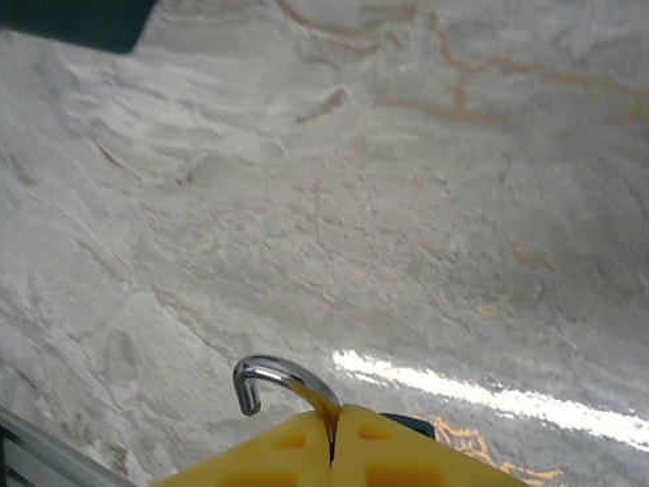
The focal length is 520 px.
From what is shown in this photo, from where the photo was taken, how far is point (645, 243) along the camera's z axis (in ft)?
0.44

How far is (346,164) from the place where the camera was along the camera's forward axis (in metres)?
0.18

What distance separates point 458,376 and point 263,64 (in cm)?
13.7

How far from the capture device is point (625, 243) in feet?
0.45

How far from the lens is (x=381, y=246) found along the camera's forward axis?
0.587 ft

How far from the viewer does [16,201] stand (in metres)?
0.34

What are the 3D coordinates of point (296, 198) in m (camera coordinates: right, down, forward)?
(-0.011, -0.017, 0.199)

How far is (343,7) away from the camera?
0.586 feet

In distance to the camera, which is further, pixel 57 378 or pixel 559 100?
pixel 57 378

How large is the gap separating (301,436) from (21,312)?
13.10 inches

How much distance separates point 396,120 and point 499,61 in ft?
0.12

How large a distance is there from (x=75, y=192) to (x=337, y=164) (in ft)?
0.59

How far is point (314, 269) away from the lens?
19.7 centimetres

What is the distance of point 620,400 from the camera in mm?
140

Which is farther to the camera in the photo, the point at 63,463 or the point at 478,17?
the point at 63,463

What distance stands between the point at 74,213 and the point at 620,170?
10.73 inches

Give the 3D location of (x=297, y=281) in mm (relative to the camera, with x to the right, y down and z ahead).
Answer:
(-11, 15, 202)

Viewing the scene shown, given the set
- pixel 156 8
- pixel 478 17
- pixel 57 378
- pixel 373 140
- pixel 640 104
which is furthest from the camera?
pixel 57 378

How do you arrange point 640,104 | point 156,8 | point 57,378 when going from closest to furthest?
point 640,104, point 156,8, point 57,378

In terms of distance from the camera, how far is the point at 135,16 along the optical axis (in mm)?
234

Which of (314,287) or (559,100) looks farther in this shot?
(314,287)

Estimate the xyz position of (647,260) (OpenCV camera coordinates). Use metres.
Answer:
(0.084, 0.004, 0.133)

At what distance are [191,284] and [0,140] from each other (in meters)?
0.20
